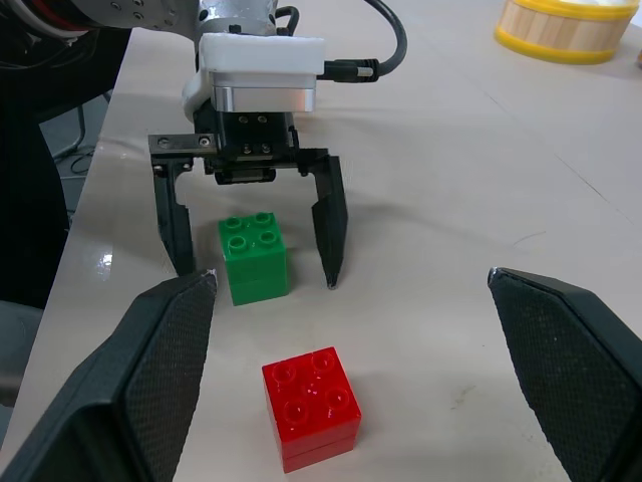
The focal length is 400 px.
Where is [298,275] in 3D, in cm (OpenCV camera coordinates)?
(-1.0, 2.0, 22.5)

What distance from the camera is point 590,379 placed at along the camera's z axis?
66 millimetres

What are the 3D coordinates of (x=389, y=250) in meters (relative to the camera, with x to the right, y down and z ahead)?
(0.044, 0.006, 0.239)

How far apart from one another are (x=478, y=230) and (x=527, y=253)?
3.1 centimetres

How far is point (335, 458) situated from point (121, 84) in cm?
39.2

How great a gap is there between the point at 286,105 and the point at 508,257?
0.161 metres

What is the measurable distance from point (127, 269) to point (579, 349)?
0.217 m

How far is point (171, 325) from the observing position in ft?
0.239

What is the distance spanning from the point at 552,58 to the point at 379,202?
40.4 centimetres

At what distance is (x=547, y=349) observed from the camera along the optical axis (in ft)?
0.255

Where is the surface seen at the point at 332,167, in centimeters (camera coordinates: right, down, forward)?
(0.9, -4.1, 21.9)

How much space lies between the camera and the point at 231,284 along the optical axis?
0.648 ft

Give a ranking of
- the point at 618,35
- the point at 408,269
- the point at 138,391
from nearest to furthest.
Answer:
1. the point at 138,391
2. the point at 408,269
3. the point at 618,35

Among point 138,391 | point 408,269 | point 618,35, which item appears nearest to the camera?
point 138,391

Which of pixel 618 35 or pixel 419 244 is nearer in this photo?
pixel 419 244

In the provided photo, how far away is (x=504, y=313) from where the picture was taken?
3.77 inches

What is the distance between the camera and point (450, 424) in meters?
0.165

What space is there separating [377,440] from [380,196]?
0.161 meters

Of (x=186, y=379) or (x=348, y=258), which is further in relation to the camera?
(x=348, y=258)

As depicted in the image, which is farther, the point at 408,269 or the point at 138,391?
the point at 408,269

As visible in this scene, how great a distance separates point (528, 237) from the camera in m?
0.254

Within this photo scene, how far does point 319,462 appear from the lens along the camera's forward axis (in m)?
0.157

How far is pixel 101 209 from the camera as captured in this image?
25.5 cm
